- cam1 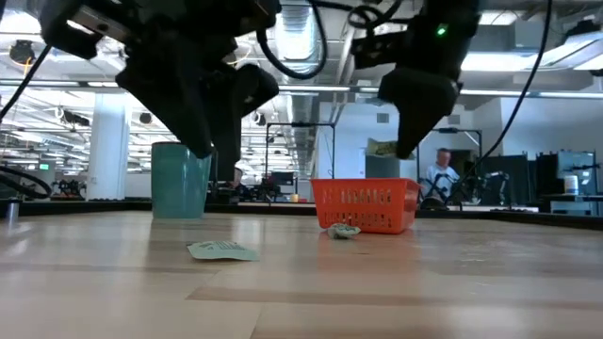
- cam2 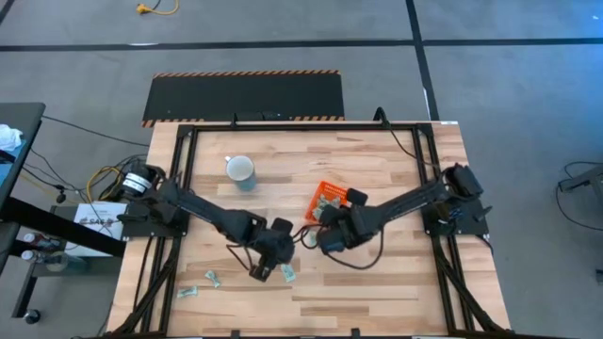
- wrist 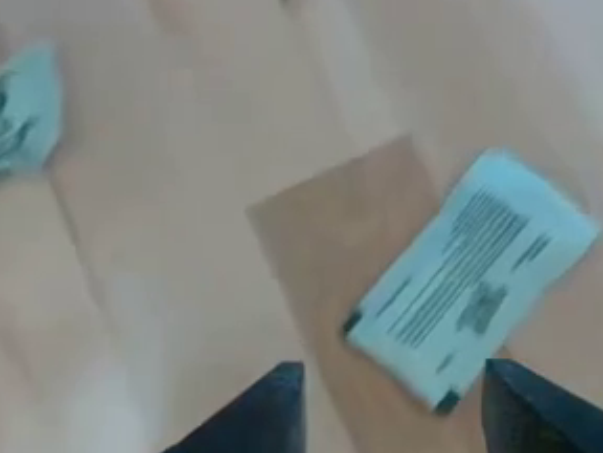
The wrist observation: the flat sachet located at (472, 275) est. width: 1.3 inches
